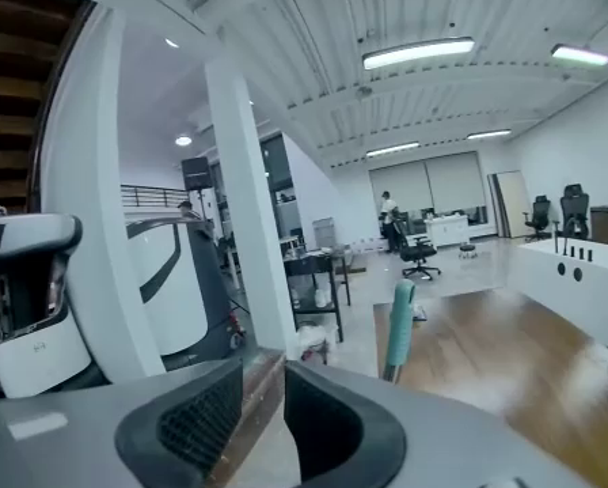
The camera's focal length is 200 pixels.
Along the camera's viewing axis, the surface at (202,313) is 116.5cm out.
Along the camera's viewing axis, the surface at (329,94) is 254.6cm out.
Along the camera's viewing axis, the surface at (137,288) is 64.3cm out.
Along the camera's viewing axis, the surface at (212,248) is 141.7cm out.
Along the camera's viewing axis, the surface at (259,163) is 140.9cm out.
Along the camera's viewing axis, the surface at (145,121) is 447.8cm out.
